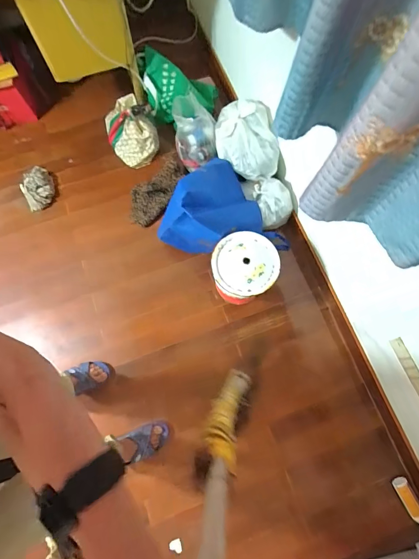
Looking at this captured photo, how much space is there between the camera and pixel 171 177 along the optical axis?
3.879 feet

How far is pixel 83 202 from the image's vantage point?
119.3 centimetres

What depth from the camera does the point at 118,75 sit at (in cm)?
107.3

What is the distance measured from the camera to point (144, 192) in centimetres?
115.8

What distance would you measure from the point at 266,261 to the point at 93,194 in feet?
2.47

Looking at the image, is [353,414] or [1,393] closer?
[1,393]

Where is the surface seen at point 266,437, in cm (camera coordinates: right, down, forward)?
(19.7, 54.7, 106.2)

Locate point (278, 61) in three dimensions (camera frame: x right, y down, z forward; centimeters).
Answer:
(24.4, -76.9, 108.4)

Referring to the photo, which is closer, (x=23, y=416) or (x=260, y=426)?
(x=23, y=416)

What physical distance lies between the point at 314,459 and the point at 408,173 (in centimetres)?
96.2

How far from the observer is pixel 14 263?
117.1cm

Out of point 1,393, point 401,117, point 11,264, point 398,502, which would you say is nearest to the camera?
point 1,393

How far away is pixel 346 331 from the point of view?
1107 millimetres

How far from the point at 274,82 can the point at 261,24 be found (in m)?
0.47

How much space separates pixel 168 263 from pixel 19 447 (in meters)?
0.97

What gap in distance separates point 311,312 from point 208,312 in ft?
1.35

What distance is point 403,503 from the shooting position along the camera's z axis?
0.94 metres

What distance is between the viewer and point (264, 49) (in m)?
1.02

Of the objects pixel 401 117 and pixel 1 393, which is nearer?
pixel 1 393

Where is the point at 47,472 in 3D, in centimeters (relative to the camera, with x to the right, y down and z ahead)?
(-11.9, 14.2, 22.6)

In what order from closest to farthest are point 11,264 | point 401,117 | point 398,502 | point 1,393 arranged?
point 1,393 → point 401,117 → point 398,502 → point 11,264

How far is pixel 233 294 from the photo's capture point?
92.2 cm

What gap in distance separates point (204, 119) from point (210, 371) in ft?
2.73
